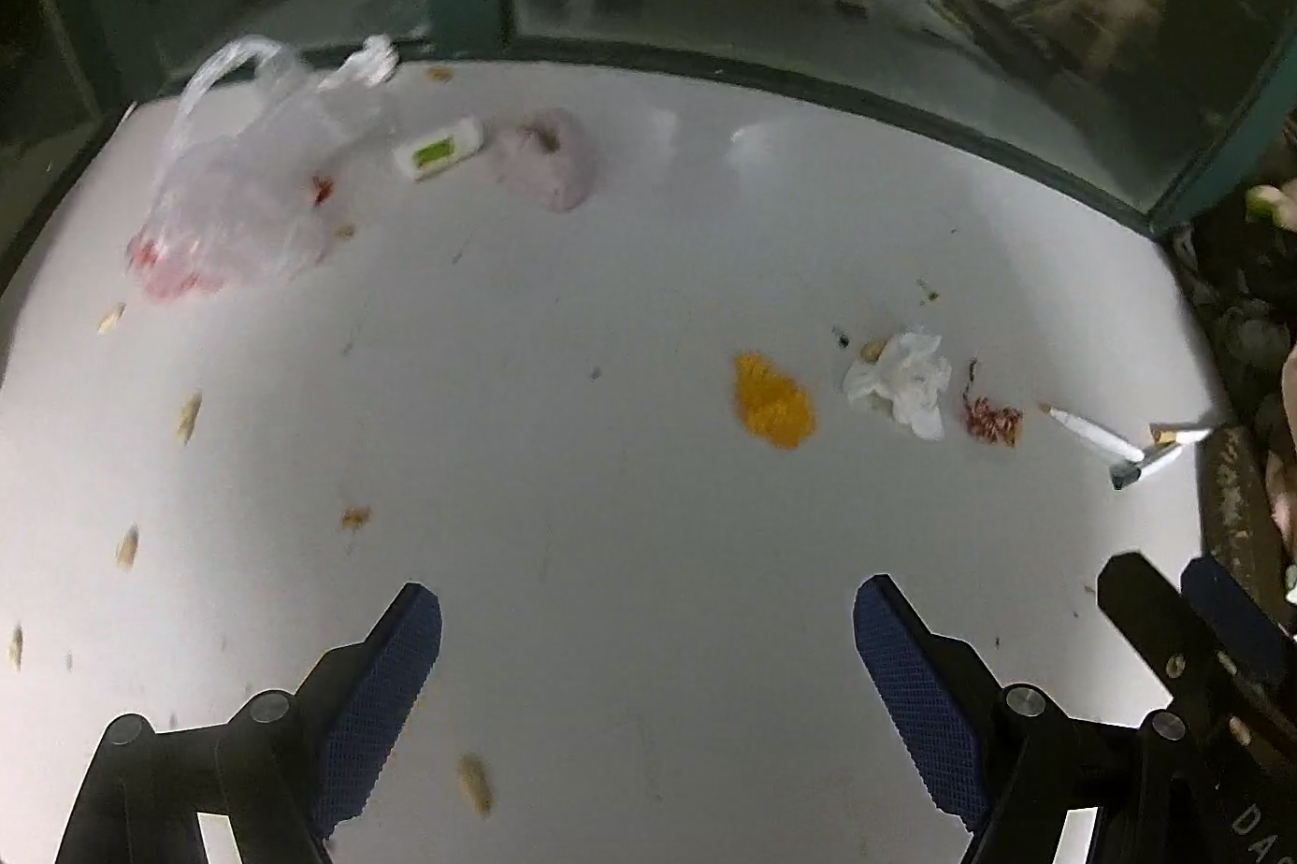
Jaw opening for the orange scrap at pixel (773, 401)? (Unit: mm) 56 mm
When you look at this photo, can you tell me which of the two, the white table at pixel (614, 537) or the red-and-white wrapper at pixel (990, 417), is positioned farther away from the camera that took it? the red-and-white wrapper
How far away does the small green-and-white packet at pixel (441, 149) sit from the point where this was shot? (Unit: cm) 35.5 cm
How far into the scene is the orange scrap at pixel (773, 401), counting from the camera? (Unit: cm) 31.7 cm
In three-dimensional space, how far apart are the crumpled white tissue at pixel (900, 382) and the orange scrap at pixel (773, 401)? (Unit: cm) 7.8 cm
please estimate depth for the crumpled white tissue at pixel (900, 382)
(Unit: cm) 31.3 cm
